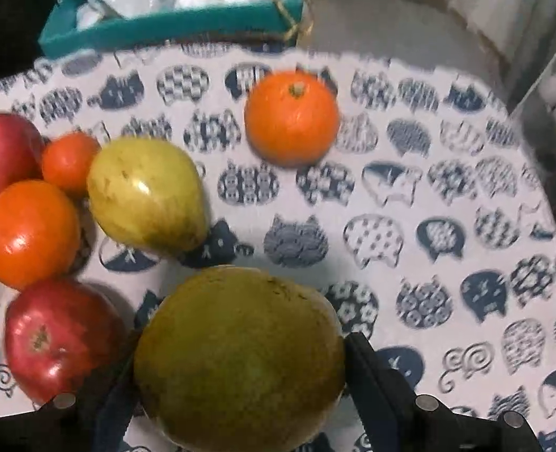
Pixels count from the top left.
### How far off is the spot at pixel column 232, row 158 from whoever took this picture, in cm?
22.5 cm.

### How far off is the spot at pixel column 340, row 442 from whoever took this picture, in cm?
15.1 cm.

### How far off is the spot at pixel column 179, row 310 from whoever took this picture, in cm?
9.5 cm.

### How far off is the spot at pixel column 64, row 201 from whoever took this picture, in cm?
15.7 cm.

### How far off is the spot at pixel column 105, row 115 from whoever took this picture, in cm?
22.3 cm.

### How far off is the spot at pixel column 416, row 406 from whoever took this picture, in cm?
7.1 cm.

